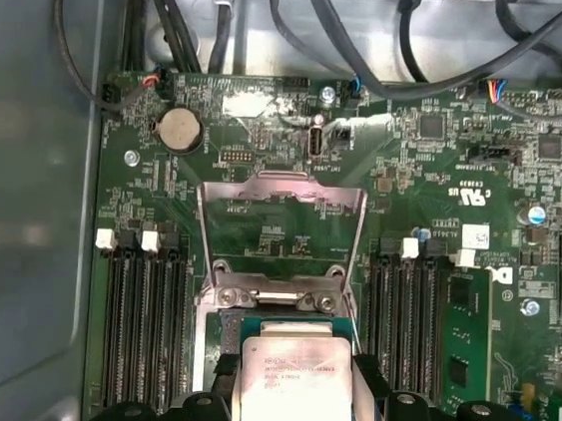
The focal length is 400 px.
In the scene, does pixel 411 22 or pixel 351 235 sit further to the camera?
pixel 411 22

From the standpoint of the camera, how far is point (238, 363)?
144 mm

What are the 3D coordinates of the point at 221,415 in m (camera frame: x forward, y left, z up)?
(0.101, 0.015, -0.053)

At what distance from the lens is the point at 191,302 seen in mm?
186

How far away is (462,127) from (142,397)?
0.660 ft

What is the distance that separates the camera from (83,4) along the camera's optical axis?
0.175 metres

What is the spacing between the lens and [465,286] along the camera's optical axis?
16.9cm

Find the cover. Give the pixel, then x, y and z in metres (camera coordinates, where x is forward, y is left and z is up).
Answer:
(281, 182), at (0.190, 0.000, 0.014)

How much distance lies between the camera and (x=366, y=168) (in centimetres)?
19.3

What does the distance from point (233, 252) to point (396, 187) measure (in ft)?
0.279

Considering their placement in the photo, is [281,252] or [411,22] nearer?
[281,252]

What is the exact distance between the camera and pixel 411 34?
21.3 centimetres

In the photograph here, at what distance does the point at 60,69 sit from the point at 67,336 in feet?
0.380

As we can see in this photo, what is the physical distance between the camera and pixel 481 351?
6.18 inches

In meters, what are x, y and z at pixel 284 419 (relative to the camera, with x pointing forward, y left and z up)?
(0.152, -0.002, -0.081)

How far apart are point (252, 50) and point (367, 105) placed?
0.070m

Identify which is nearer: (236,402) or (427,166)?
(236,402)

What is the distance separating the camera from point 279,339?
155 mm
